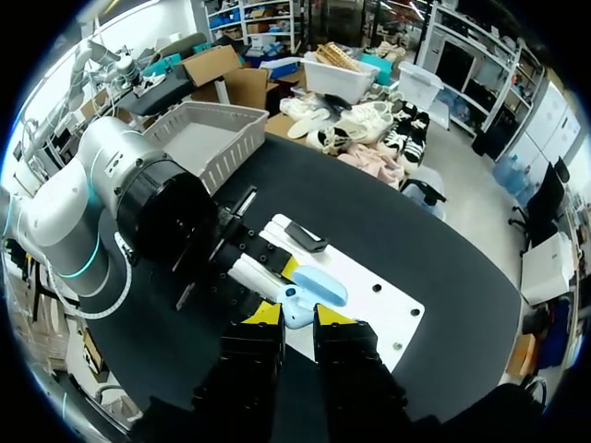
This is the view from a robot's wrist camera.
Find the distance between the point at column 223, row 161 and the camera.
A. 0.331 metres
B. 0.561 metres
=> A. 0.331 metres
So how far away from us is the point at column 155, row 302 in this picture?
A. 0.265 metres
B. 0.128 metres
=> A. 0.265 metres
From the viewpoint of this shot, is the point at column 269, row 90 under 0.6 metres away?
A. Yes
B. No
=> B. No
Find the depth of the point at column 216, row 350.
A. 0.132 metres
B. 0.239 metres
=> B. 0.239 metres
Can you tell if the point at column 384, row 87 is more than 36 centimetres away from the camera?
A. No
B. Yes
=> B. Yes
